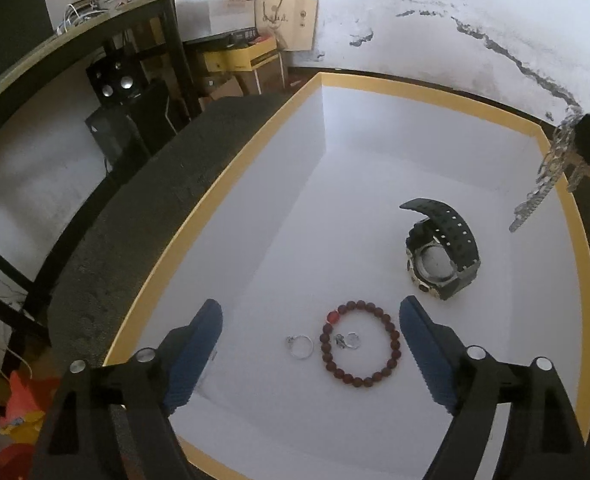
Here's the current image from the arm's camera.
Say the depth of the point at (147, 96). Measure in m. 0.731 meters
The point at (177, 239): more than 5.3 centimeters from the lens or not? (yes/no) yes
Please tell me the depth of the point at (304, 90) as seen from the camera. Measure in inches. 8.4 inches
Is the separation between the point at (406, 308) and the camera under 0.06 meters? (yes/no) no
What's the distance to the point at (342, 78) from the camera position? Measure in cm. 22.9 centimeters
